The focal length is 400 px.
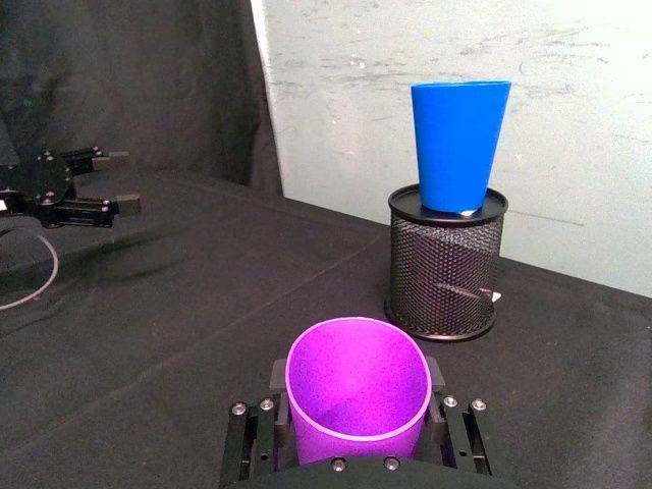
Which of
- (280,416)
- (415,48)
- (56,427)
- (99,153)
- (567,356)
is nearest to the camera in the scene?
(280,416)

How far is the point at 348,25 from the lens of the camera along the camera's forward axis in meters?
0.780

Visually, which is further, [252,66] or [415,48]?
[252,66]

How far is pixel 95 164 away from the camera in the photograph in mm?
401

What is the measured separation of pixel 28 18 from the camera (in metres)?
0.678

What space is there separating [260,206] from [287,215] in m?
0.063

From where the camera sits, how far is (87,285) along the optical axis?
0.411 m

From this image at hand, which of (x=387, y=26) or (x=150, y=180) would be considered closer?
(x=387, y=26)

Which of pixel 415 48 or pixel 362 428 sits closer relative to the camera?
pixel 362 428

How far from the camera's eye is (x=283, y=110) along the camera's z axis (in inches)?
39.84

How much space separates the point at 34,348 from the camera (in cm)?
31.8

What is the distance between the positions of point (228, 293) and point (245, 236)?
14.1 centimetres

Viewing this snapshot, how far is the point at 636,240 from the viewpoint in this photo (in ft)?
1.835

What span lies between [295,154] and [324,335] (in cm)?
91.6

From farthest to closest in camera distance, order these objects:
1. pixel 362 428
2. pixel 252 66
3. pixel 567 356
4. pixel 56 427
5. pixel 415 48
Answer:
pixel 252 66, pixel 415 48, pixel 567 356, pixel 56 427, pixel 362 428

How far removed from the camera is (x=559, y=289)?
356 mm

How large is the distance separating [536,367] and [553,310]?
80 millimetres

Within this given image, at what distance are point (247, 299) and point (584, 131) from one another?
1.697 feet

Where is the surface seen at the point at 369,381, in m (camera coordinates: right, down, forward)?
(0.018, 0.057, 0.168)

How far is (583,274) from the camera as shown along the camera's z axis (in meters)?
0.626

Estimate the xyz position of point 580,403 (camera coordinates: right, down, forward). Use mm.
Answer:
(154, 96, 241)

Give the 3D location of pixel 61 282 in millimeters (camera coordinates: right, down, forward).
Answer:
(-279, 40, 421)

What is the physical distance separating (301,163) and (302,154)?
0.085 ft
